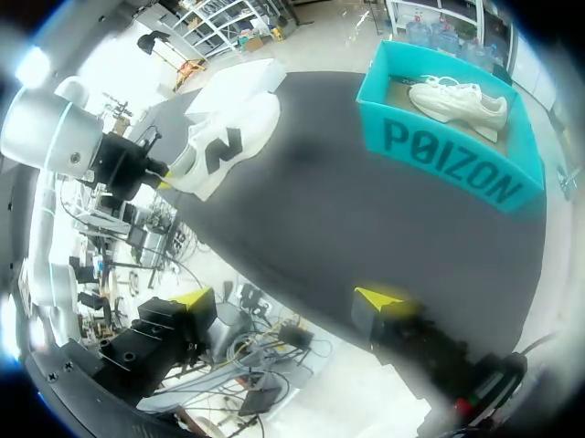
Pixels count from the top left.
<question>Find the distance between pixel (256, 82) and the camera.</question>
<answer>The depth is 51.3 centimetres.</answer>
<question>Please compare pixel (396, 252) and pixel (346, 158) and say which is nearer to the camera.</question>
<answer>Pretty sure it's pixel (396, 252).</answer>
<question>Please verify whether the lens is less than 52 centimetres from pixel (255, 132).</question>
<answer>yes</answer>
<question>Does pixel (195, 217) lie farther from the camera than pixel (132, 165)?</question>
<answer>yes</answer>
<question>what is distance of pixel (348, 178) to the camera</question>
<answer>The depth is 40.9 centimetres.</answer>
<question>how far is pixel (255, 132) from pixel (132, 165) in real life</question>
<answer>roughly 23.5 centimetres</answer>
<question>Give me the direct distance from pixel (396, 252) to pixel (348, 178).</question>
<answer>My estimate is 19.1 centimetres.</answer>
